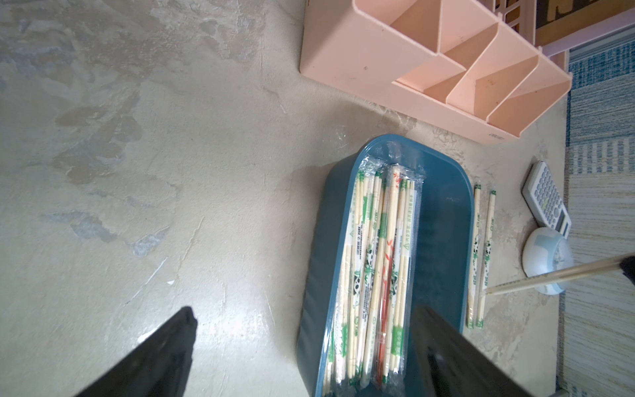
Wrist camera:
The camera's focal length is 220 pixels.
required lateral move for the box near x=443, y=213 = right
